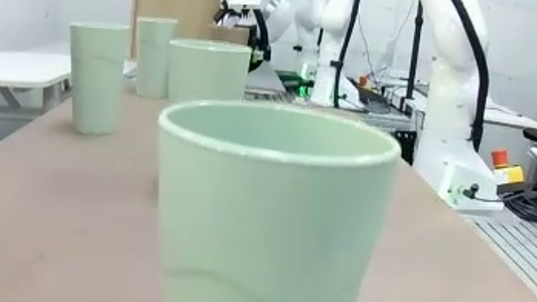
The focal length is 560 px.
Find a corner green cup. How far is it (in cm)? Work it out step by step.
Location: (206, 70)
Edge pixels: (170, 70), (248, 70)
Apparent size = 248 - 170 = 78 px
Physical size: about 8.0 cm
Depth = focal length * physical size / apparent size = 560 * 8.0 / 78 = 57.4 cm
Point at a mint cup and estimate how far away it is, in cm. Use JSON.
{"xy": [276, 191], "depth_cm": 16.8}
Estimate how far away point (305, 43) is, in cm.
311.6
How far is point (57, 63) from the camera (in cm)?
158.9
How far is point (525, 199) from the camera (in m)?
1.139
